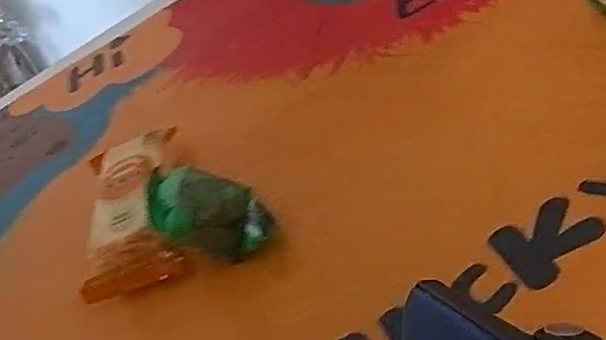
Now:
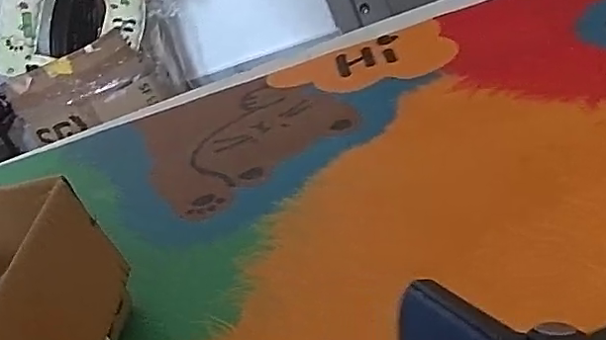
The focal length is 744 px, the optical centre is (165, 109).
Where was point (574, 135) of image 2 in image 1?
[278, 116]
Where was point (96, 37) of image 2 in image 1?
out of view
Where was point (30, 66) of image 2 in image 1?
out of view
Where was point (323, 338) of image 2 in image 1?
out of view
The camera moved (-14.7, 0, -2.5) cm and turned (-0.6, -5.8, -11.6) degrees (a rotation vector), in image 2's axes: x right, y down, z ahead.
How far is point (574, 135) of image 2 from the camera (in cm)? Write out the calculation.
Match in image 1: (278, 116)
Lens distortion: too large to triangulate
Estimated depth ≈ 38.6 cm
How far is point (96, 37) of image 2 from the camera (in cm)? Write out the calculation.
Match in image 1: out of view, so can't triangulate
Estimated depth ≈ 187.1 cm
